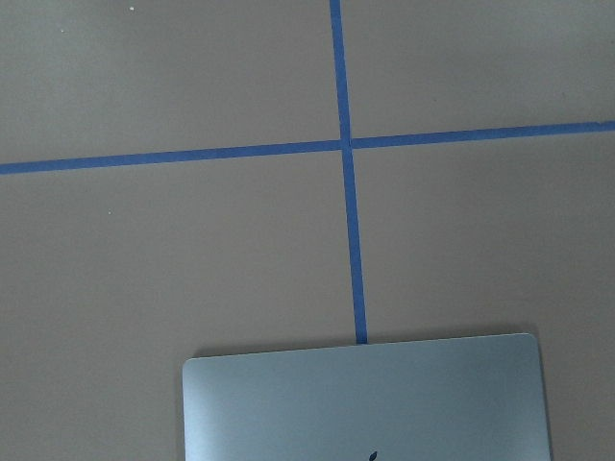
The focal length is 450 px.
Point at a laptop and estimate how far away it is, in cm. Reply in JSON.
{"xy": [462, 399], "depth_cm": 38.0}
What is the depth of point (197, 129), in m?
0.418
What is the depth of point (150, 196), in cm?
41.3
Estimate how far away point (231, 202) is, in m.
0.411
